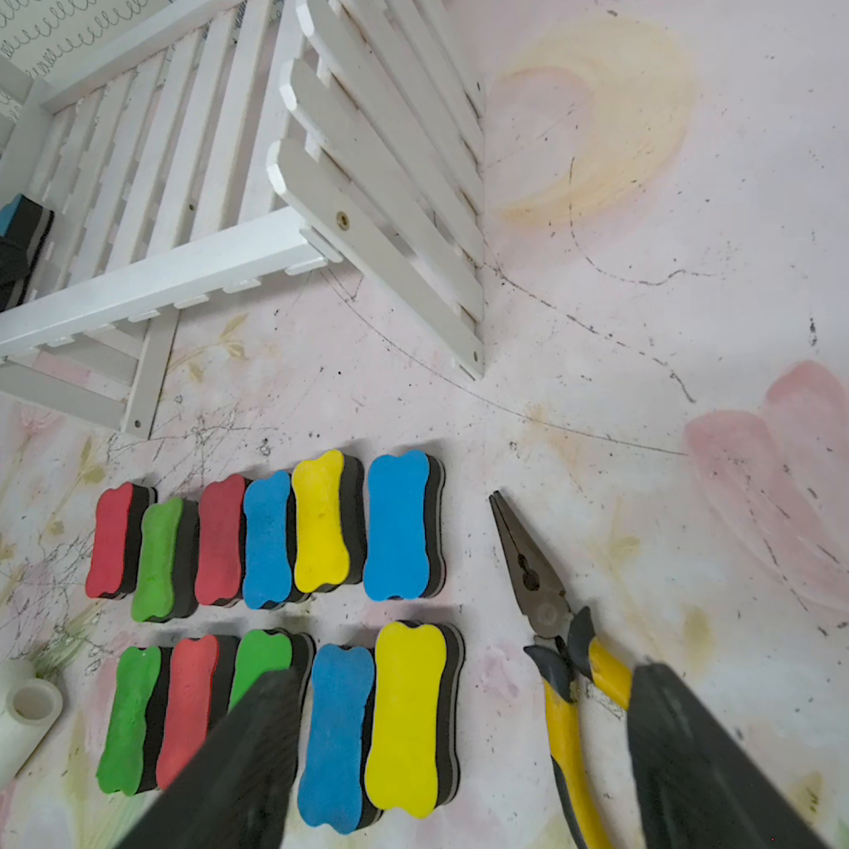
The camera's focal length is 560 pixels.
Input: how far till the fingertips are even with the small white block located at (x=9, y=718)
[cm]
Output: 16.0
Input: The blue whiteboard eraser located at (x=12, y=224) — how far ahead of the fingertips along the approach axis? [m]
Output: 0.252
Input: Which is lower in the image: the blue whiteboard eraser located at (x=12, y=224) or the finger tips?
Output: The finger tips.
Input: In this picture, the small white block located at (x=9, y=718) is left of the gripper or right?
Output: left
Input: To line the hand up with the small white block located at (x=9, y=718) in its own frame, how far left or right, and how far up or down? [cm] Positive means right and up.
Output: -28.4, -24.7
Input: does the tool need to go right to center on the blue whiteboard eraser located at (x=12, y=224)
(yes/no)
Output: No.
